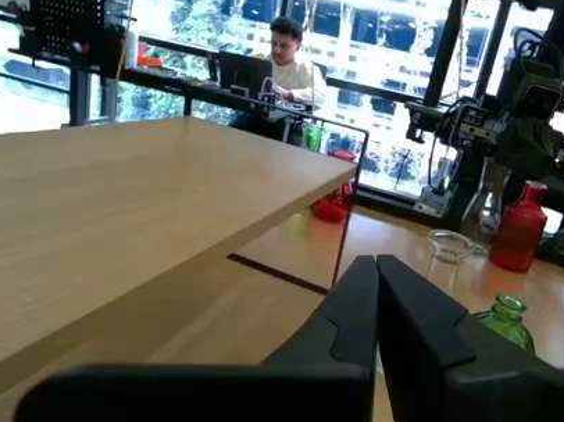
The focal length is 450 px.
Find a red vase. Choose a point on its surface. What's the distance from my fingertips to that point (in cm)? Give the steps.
Where the fingertips would meet: pixel (372, 273), depth: about 11.0 cm
Red vase: pixel (516, 243), depth: about 63.4 cm
Forward = object depth - fingertip depth = 63.4 - 11.0 = 52.4 cm
Right of the fingertips: about 25.2 cm
Down from the fingertips: about 5.0 cm
Total distance = sqrt(forward^2 + right^2 + down^2) = sqrt(52.4^2 + 25.2^2 + 5.0^2) = 58.4 cm
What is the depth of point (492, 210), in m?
0.706
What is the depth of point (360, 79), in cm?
315.4
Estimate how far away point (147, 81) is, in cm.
216.3
